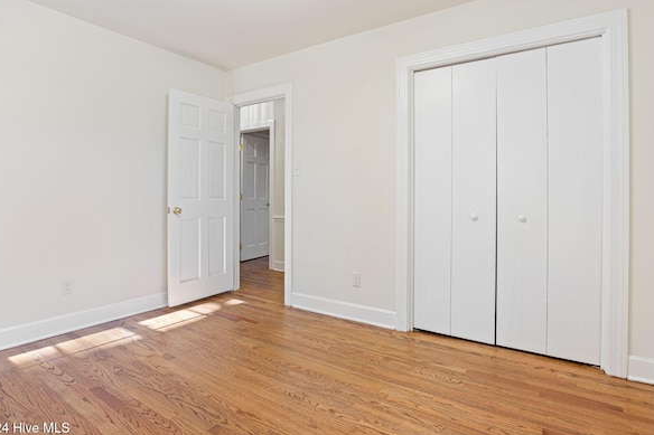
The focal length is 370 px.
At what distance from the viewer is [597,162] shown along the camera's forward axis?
2.29 metres

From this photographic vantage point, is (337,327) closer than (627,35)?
No

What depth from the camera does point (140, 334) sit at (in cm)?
288

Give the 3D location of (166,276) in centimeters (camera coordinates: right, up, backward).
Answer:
(-161, -59, -366)

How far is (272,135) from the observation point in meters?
5.54

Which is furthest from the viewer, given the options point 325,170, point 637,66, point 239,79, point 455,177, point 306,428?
point 239,79

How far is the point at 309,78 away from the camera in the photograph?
348 centimetres

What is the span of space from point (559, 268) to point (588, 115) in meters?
1.00

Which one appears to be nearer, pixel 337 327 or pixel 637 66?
pixel 637 66

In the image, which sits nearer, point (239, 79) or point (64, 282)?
point (64, 282)

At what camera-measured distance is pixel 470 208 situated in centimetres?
275

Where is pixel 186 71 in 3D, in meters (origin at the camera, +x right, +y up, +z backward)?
(-1.46, 1.52, -3.76)

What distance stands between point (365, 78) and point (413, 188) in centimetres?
105

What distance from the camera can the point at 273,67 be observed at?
12.2ft

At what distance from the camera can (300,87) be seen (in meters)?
3.54

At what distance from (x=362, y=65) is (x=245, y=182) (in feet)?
12.3

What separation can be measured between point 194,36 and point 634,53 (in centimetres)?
325

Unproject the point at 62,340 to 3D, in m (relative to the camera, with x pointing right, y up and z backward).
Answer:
(-1.99, -0.92, -2.76)

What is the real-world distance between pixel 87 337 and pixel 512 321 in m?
3.16

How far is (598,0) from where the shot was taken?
223cm

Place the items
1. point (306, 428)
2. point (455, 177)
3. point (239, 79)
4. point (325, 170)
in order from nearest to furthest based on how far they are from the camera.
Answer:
point (306, 428) < point (455, 177) < point (325, 170) < point (239, 79)

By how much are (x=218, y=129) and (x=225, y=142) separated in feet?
0.54

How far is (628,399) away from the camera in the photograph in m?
1.97
